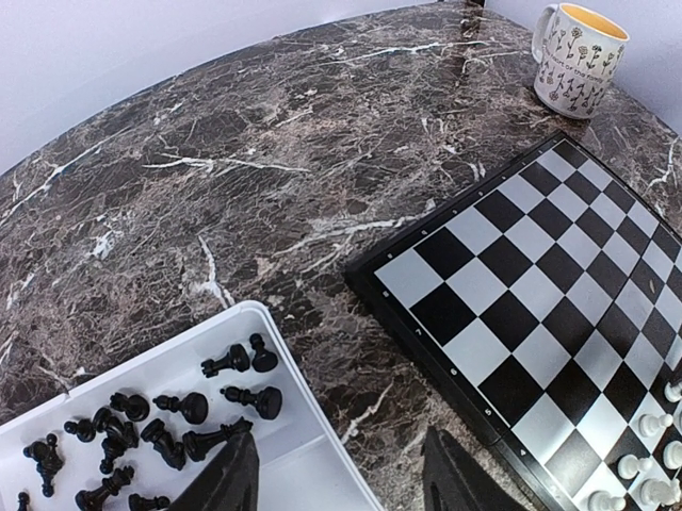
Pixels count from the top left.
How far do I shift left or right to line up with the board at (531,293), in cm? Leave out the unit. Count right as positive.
13
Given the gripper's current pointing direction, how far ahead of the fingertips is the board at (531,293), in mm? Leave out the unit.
128
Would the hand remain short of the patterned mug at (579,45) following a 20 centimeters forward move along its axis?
yes
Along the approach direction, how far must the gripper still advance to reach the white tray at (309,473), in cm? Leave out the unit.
5
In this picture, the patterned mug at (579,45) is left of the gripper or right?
right
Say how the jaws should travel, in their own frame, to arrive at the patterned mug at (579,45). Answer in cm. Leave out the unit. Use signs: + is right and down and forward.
25, -18, 28
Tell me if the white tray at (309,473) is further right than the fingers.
no
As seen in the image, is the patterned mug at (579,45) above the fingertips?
yes
